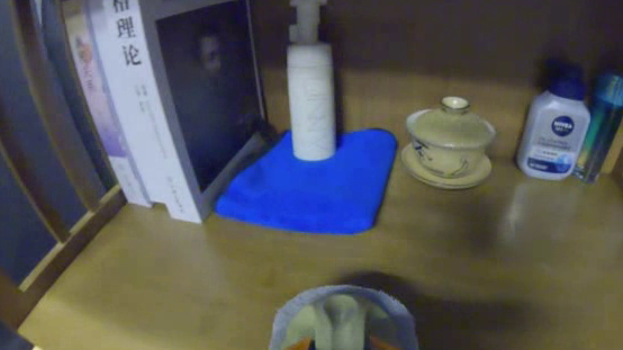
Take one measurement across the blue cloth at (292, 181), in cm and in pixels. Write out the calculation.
Real size ≈ 13.7 cm
Opposite edges: (232, 181), (387, 181)
Apparent size = 387 - 232 = 155 px
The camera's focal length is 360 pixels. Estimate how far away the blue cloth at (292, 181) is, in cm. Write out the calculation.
Depth = focal length · real size / apparent size = 360 · 13.7 / 155 = 31.8 cm
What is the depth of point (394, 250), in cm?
27.5
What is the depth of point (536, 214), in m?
0.303
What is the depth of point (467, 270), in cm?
25.5
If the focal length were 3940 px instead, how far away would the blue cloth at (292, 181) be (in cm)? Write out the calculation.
Depth = focal length · real size / apparent size = 3940 · 13.7 / 155 = 348.2 cm
